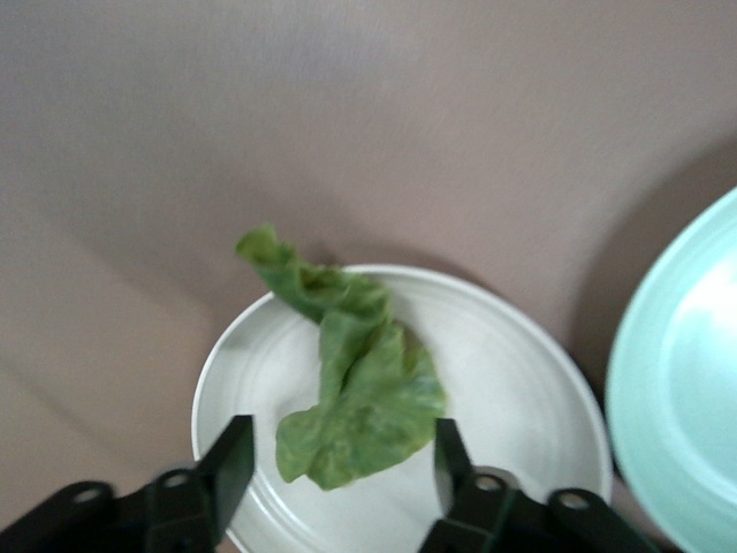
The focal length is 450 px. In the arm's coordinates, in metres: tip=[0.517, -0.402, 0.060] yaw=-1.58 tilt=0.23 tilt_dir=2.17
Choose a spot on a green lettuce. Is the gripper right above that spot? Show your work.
Green lettuce: at (377, 409)
Where the gripper would land: (360, 412)
Gap right in the picture ≈ 0.008 m
Gap up in the picture ≈ 0.002 m
Picture right, in the arm's axes = (cos(yaw), sin(yaw)) = (cos(-1.58), sin(-1.58)) = (-0.009, -1.000)
Picture up, in the arm's axes = (-sin(yaw), cos(yaw)) = (1.000, -0.009)
Move = gap right · picture right + gap up · picture up = 0.008 · (-0.009, -1.000) + 0.002 · (1.000, -0.009) = (0.002, -0.008) m
Target = tip + move = (0.517, -0.402) + (0.002, -0.008) = (0.519, -0.410) m
Length of the move = √(0.002² + (-0.008)²) = 0.008 m
Lined up (within 0.02 m)? 0.008 < 0.02, so yes
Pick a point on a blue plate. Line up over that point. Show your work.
Blue plate: at (671, 385)
Where the gripper would land: (360, 412)
Gap right in the picture ≈ 0.127 m
Gap up in the picture ≈ 0.013 m
Picture right, in the arm's axes = (cos(yaw), sin(yaw)) = (cos(-1.58), sin(-1.58)) = (-0.009, -1.000)
Picture up, in the arm's axes = (-sin(yaw), cos(yaw)) = (1.000, -0.009)
Move = gap right · picture right + gap up · picture up = 0.127 · (-0.009, -1.000) + 0.013 · (1.000, -0.009) = (0.012, -0.127) m
Target = tip + move = (0.517, -0.402) + (0.012, -0.127) = (0.529, -0.529) m
Length of the move = √(0.012² + (-0.127)²) = 0.128 m
Lined up to begin with (within 0.02 m)? 0.128 ≥ 0.02, so no
